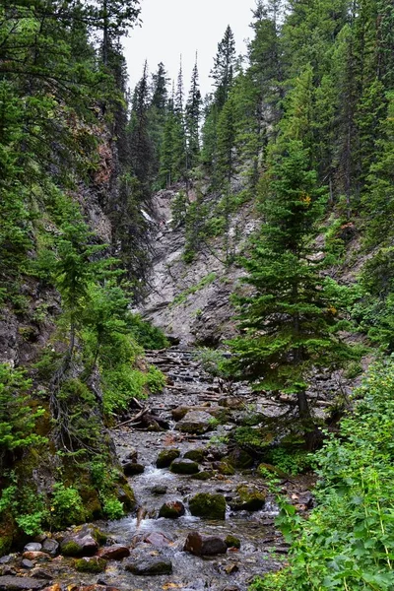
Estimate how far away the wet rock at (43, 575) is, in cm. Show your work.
Edges: (31, 574), (52, 577)
Physical span ≈ 29.4 cm
Span in the image = √((52 − 31)² + (577 − 574)²) = 21 px
Focal length ≈ 430 px
Distance from the camera = focal length × physical span ÷ span in the image = 430 × 29.4 ÷ 21 = 602.0 cm
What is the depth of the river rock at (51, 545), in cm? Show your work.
Edges: (51, 538), (51, 556)
Physical span ≈ 27.1 cm
Span in the image = 556 − 538 = 18 px
Distance from the camera = focal length × physical span ÷ span in the image = 430 × 27.1 ÷ 18 = 647.4 cm
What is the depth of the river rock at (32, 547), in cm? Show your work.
Edges: (24, 546), (41, 546)
Physical span ≈ 26.3 cm
Span in the image = 41 − 24 = 17 px
Distance from the camera = focal length × physical span ÷ span in the image = 430 × 26.3 ÷ 17 = 665.2 cm
